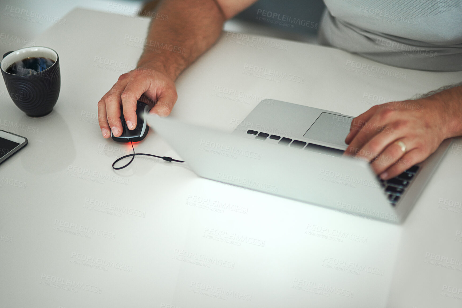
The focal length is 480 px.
Q: Looking at the black computer mouse, how wide is it?
A: approx. 0.061 m
Q: how far away is the black computer mouse from the camera in this shot
A: approx. 0.663 m
